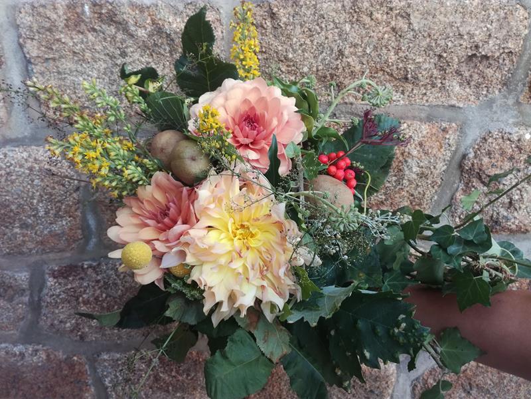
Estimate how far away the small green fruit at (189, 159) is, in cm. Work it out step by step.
Edges: (174, 146), (202, 179)
True size ~ 5.1 cm
Size in the image = sqrt((202 - 174)**2 + (179 - 146)**2) = 43 px
Focal length ~ 410 px
Depth = focal length * true size / size in the image = 410 * 5.1 / 43 = 48.6 cm
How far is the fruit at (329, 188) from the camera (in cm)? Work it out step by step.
Edges: (310, 187), (352, 193)
True size ~ 5.0 cm
Size in the image = sqrt((352 - 310)**2 + (193 - 187)**2) = 42 px
Depth = focal length * true size / size in the image = 410 * 5.0 / 42 = 48.8 cm
